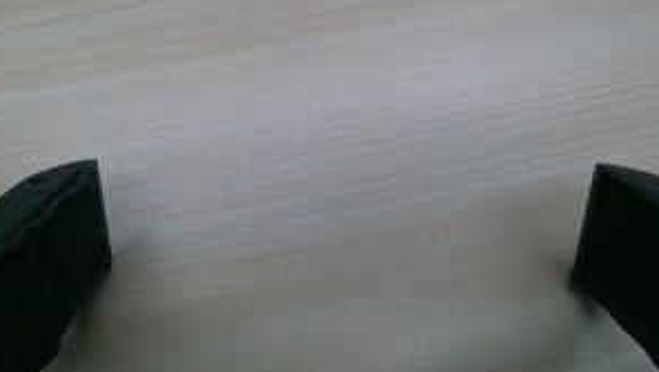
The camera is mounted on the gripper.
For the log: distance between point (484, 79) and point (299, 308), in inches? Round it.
Close to 3 in.
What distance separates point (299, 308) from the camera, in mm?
Its depth is about 110 mm.
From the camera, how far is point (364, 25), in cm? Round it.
The camera is 14 cm from point (364, 25).
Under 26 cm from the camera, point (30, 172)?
yes
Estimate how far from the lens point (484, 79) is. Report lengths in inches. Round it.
5 in from the camera.
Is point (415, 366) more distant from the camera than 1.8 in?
yes
